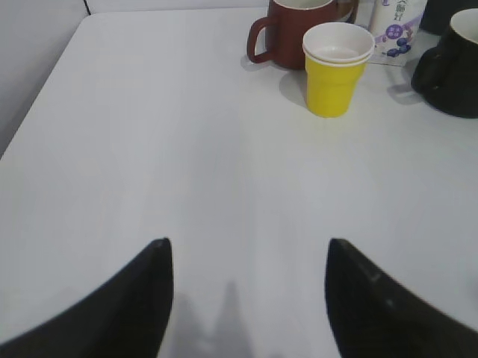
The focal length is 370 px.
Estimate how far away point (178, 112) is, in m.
0.44
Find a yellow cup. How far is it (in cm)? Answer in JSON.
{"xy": [336, 65], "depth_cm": 36.2}
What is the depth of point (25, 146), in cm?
40.9
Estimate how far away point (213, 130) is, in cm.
41.4
